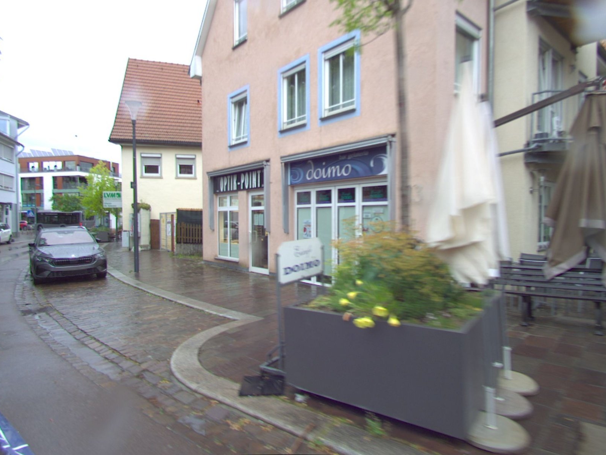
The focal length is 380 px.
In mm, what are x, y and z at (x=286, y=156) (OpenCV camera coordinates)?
(-422, -1736, 9442)

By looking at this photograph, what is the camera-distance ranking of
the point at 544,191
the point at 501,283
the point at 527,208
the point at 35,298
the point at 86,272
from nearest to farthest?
the point at 501,283, the point at 527,208, the point at 544,191, the point at 35,298, the point at 86,272

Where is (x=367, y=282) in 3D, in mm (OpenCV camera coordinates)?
(624, 525, 3733)

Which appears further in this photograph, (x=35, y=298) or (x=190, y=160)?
(x=190, y=160)

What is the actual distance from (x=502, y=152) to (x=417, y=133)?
5.24 m

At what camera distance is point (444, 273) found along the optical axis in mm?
2572

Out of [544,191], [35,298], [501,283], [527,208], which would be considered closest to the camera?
[501,283]

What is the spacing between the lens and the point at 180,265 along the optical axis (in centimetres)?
1605

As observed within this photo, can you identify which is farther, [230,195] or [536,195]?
[230,195]

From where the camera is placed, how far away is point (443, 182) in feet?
21.1

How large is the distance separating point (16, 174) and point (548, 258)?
44.0m

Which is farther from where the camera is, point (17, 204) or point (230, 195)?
point (17, 204)

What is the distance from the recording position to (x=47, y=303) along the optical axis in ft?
26.4

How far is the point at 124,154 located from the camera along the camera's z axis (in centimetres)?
2017

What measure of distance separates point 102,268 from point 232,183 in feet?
14.2

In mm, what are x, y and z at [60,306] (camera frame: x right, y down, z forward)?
(-5055, 1608, 7701)

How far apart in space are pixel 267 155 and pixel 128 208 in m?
13.5

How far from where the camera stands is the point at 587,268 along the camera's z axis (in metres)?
9.82

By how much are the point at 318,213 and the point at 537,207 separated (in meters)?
4.39

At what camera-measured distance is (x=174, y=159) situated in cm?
2103

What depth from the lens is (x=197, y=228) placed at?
16.5 meters

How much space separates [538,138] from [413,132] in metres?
5.53

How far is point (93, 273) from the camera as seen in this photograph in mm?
9925
